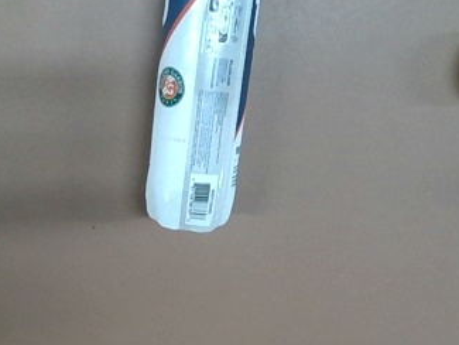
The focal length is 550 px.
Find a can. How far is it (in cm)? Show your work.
Location: (202, 94)
Edge pixels: (156, 89), (245, 98)
Apparent size = √((245 - 156)² + (98 - 89)²) = 89 px
Physical size ≈ 7.1 cm
Depth = focal length × physical size / apparent size = 550 × 7.1 / 89 = 43.9 cm
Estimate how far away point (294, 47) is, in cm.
48.1
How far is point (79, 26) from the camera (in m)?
0.454
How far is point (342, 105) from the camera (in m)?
0.502
